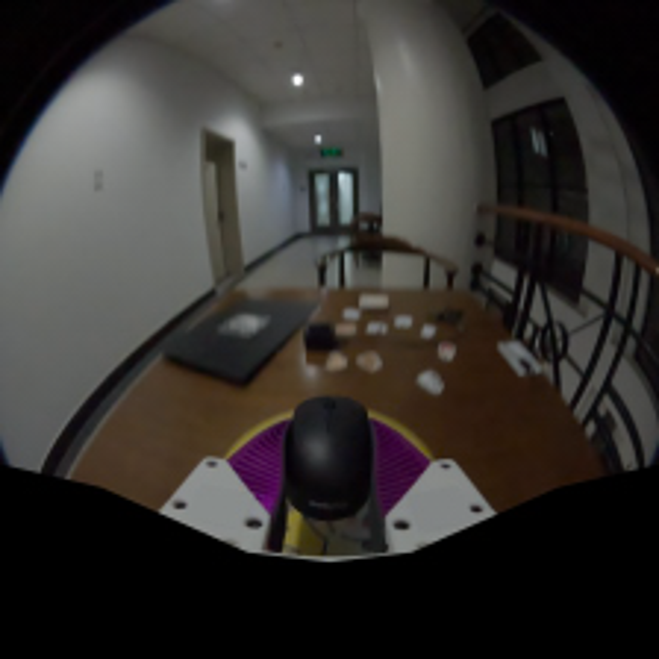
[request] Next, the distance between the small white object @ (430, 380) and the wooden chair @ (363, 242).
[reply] 110.4cm.
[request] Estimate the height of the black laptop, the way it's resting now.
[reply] 1.7cm.
